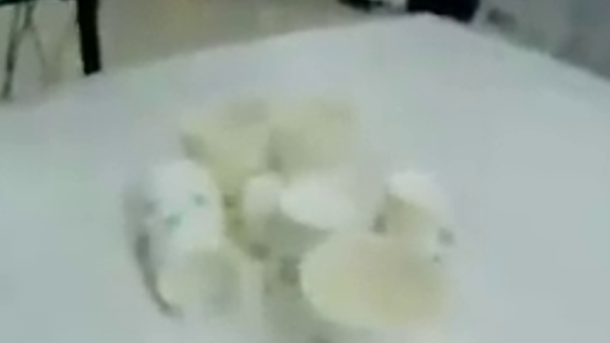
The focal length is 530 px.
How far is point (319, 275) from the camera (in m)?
0.258
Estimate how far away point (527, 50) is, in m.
1.021
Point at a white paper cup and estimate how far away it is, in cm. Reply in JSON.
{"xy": [183, 250], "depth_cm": 32.1}
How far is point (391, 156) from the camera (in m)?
0.548
